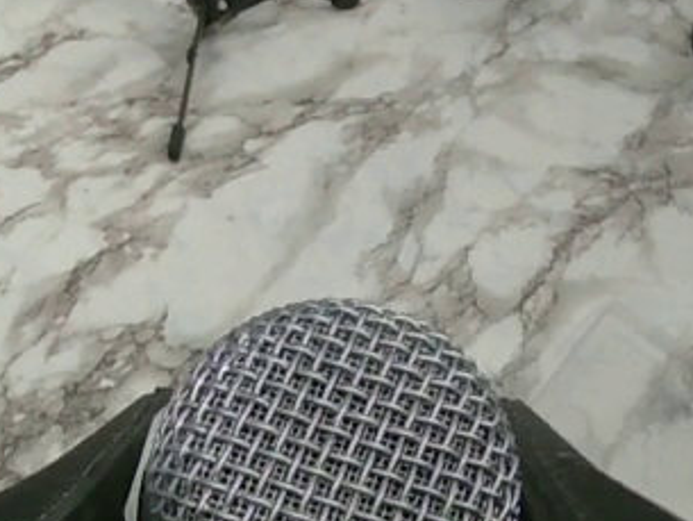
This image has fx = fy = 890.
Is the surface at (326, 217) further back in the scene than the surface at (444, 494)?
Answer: yes
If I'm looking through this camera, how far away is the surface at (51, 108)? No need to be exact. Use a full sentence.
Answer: The z-distance from the camera to the surface at (51, 108) is 583 mm.
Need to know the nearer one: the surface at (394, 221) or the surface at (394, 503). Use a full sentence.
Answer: Comparing how far the surface at (394, 221) and the surface at (394, 503) are from the camera, the nearer is the surface at (394, 503).
